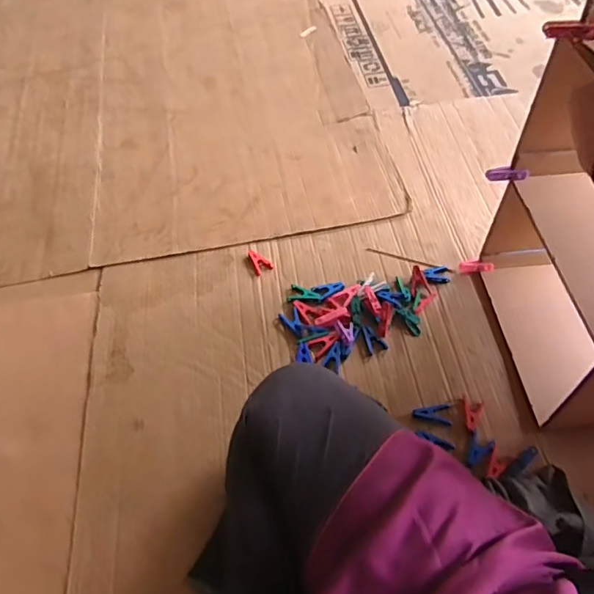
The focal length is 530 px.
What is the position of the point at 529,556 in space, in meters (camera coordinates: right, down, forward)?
(0.216, 0.242, 0.485)

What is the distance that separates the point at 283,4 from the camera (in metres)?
1.373

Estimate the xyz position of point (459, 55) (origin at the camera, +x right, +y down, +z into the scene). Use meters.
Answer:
(0.374, -0.555, 1.210)

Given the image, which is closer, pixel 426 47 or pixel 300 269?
pixel 300 269

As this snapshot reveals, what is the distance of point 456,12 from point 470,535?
125.9 centimetres

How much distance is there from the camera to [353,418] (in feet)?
1.854

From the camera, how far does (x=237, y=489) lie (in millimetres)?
580

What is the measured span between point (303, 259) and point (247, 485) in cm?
42.9

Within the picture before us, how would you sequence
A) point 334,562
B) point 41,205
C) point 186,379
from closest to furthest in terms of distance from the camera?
point 334,562 < point 186,379 < point 41,205

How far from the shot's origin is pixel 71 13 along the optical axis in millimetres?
1400

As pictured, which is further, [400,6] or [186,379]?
[400,6]

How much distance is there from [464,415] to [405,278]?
242mm

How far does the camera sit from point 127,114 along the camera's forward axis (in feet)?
3.816

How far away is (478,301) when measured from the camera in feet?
2.705

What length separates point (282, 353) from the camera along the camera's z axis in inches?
31.54

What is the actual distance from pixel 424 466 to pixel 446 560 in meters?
0.089

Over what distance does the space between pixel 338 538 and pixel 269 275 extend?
1.543 ft

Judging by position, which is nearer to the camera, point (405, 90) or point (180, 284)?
point (180, 284)

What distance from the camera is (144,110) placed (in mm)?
1168

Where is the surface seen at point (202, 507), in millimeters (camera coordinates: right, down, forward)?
(-122, 271, 676)

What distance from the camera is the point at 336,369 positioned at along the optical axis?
772 mm

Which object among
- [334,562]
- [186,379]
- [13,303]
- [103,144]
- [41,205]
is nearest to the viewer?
[334,562]

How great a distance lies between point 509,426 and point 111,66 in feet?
3.793
